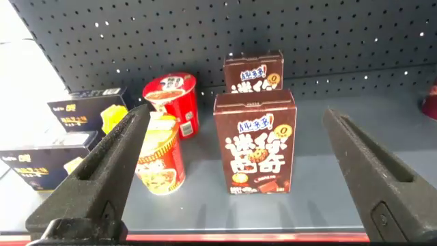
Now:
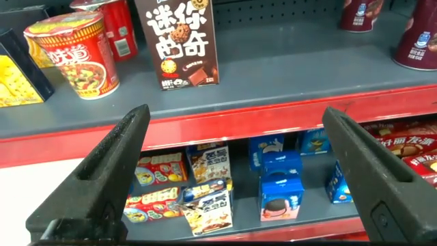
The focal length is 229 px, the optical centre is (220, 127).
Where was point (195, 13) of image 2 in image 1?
[276, 141]
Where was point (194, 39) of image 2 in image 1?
[271, 160]
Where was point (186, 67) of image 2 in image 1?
[257, 180]
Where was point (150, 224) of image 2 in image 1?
out of view
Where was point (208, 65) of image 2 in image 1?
[281, 179]
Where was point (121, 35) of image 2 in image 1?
[186, 119]
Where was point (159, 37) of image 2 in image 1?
[235, 156]
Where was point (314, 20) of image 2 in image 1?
[388, 94]
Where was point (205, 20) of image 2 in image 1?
[285, 146]
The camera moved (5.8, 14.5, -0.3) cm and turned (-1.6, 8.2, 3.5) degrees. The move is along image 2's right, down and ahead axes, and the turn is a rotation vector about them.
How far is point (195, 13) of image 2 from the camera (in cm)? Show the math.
In image 1: (276, 141)
Lens distortion: small
With the camera's turn undone = (276, 141) rotated by (1.6, -8.2, -3.5) degrees = (243, 132)
Parallax in y = 132 - 13 = 119 px
Pixels from centre = 132 - 127 = 5 px
Depth = (focal length × move down - pixels from centre × move ahead) / parallax = (229 × 14.5 - 5 × (-0.3)) / 119 = (3320.5 - (-1.5)) / 119 = 3322 / 119 = 27.9 cm
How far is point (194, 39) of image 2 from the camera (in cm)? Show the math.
In image 1: (271, 160)
Lens distortion: small
With the camera's turn undone = (271, 160) rotated by (1.6, -8.2, -3.5) degrees = (239, 151)
Parallax in y = 151 - 39 = 112 px
Pixels from centre = 151 - 127 = 24 px
Depth = (focal length × move down - pixels from centre × move ahead) / parallax = (229 × 14.5 - 24 × (-0.3)) / 112 = (3320.5 - (-7.2)) / 112 = 3327.7 / 112 = 29.7 cm
